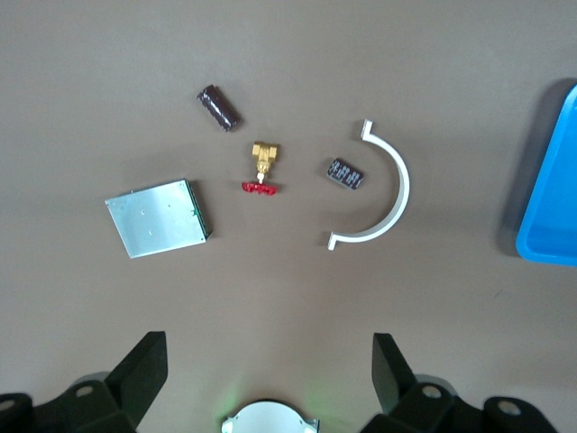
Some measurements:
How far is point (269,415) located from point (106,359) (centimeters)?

roughly 32.6 centimeters

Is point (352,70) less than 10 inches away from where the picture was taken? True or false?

False

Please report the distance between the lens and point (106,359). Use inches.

I'd estimate 26.0 inches.

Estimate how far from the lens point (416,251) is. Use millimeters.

559 millimeters, roughly.

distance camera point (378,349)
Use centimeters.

14.0 centimeters.

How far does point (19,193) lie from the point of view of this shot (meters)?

Maybe 0.557 meters.

